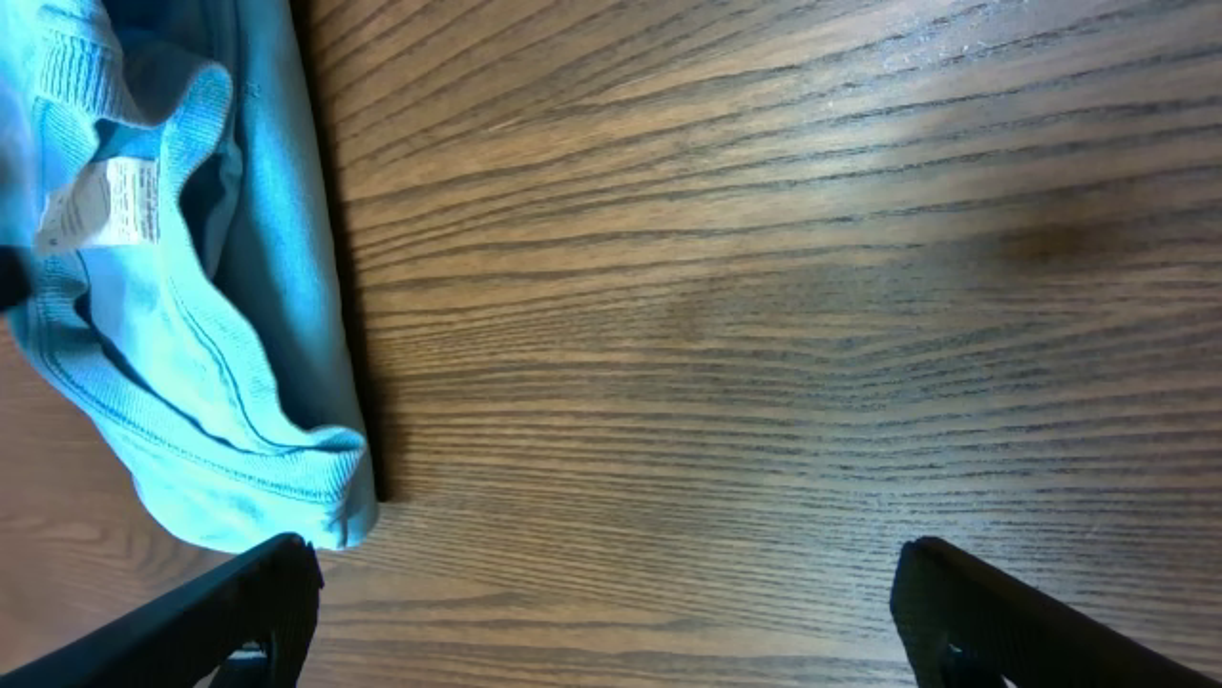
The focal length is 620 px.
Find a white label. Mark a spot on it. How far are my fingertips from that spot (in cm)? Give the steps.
Where the fingertips would meet: at (603, 568), depth ≈ 9.5 cm
White label: at (100, 213), depth ≈ 18.7 cm
Ahead = object depth - fingertip depth = 18.7 - 9.5 = 9.2 cm
Right of the fingertips ≈ -15.4 cm
Down from the fingertips ≈ -7.4 cm
Total distance = sqrt(ahead^2 + right^2 + down^2) = sqrt(9.2^2 + (-15.4)^2 + (-7.4)^2) = 19.4 cm
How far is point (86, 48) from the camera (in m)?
0.16
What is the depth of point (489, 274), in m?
0.20
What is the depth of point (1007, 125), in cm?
12.5
